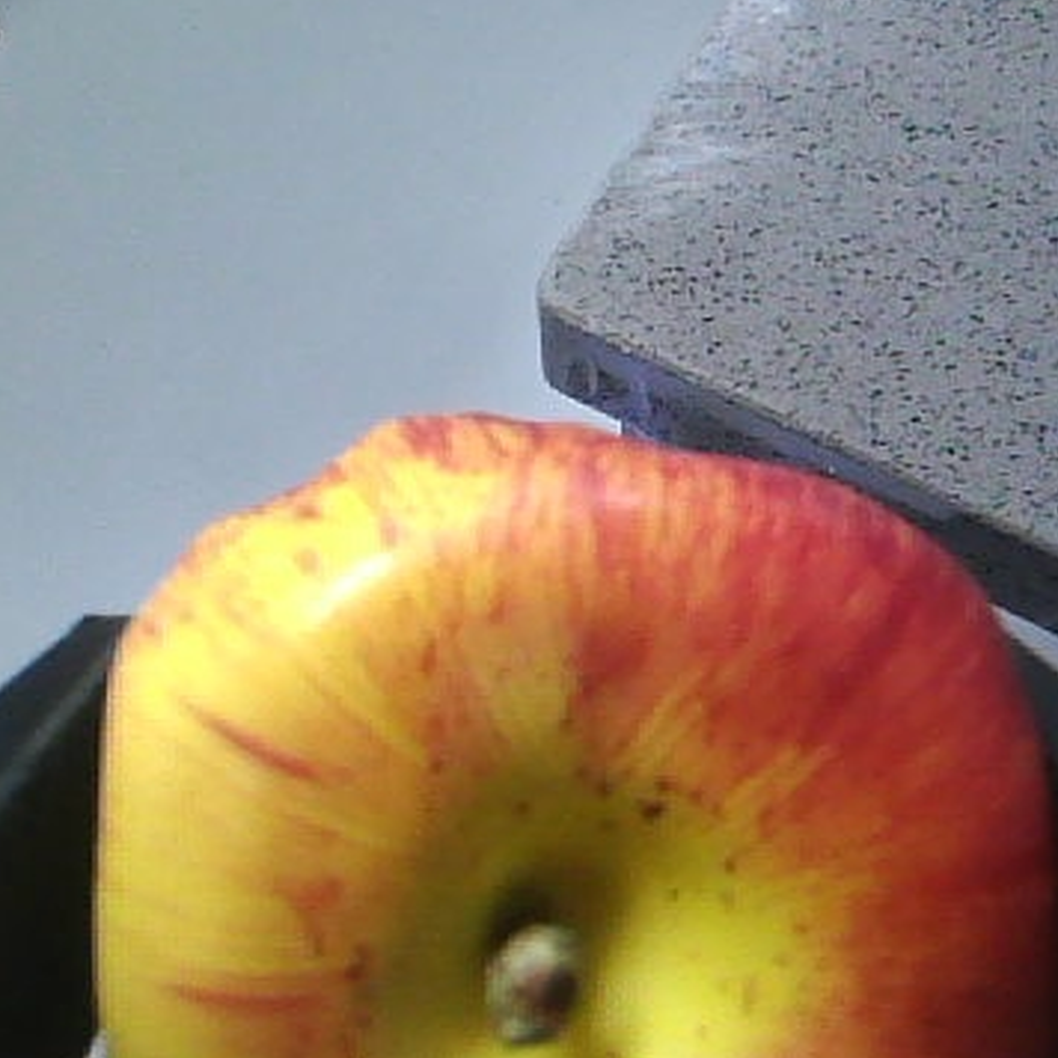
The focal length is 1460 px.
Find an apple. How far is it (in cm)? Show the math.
Location: (569, 768)
Endpoints: (105, 769), (1041, 769)
Span in pixels = 1041 - 105 = 936 px
Actual span ~ 6.0 cm
Distance = focal length * actual span / span in pixels = 1460 * 6.0 / 936 = 9.4 cm
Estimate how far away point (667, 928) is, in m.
0.091
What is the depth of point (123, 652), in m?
0.099
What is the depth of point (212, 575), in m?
0.097
